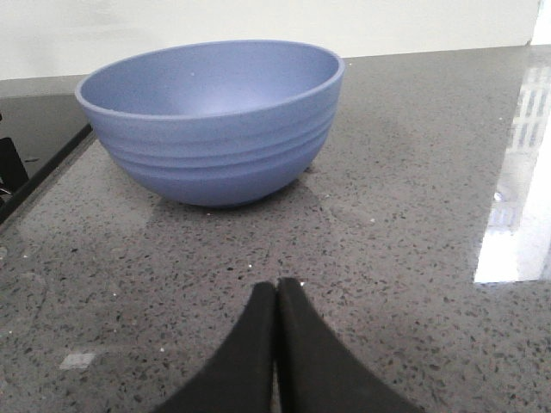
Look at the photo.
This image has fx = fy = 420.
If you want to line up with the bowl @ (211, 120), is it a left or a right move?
left

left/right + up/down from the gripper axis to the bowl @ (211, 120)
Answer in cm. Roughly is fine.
left 3, up 4

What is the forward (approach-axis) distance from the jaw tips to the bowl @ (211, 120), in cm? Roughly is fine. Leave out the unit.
8

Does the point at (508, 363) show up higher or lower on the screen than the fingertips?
lower

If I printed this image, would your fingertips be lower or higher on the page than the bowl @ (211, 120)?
lower

